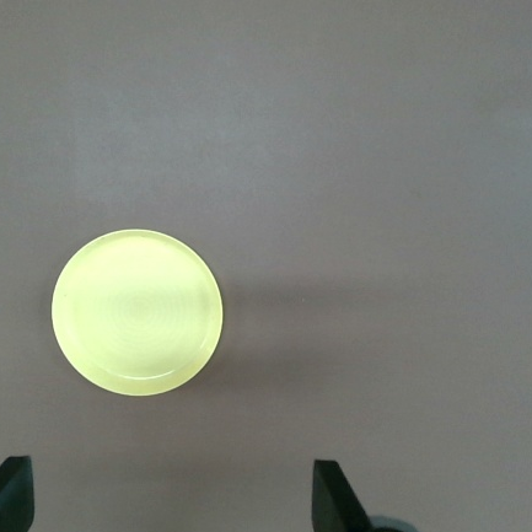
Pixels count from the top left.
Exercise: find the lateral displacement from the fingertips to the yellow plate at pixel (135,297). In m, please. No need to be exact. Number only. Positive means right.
-0.07
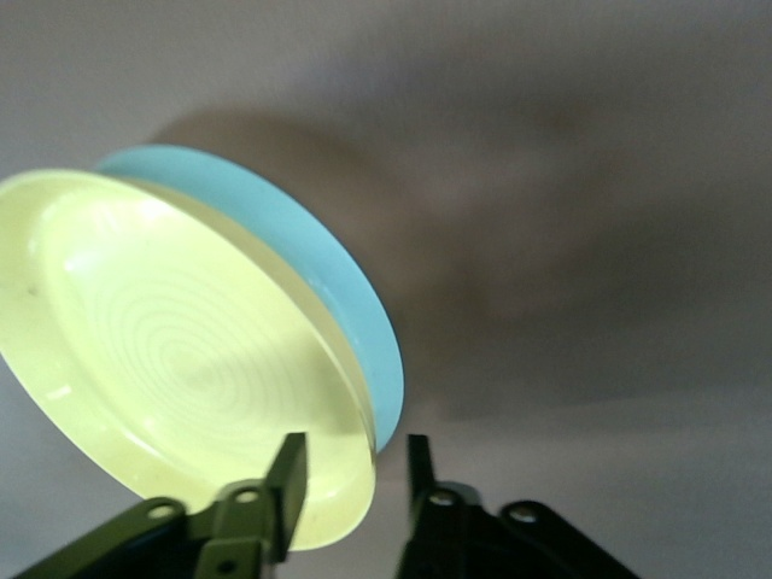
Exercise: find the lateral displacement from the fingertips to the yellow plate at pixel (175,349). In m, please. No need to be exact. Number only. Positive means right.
-0.08
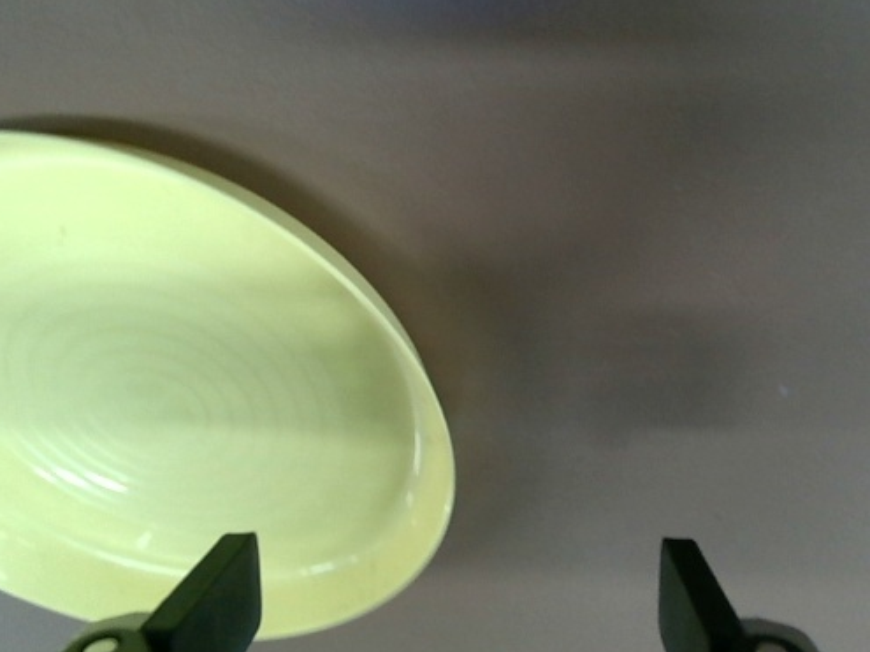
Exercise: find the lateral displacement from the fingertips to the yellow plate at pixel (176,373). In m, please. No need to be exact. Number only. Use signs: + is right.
-0.09
